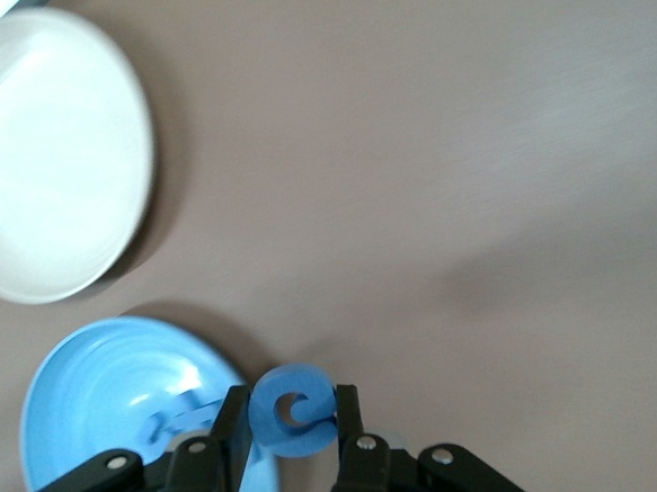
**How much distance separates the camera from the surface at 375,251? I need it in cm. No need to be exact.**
It's roughly 27 centimetres from the lens.

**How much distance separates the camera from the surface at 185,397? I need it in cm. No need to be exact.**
It's roughly 30 centimetres from the lens.

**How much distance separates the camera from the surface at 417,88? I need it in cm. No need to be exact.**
It's roughly 26 centimetres from the lens.

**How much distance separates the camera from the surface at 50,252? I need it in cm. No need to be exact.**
It's roughly 32 centimetres from the lens.

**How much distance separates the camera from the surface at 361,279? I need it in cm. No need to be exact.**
It's roughly 27 centimetres from the lens.

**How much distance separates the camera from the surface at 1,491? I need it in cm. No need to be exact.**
It's roughly 35 centimetres from the lens.

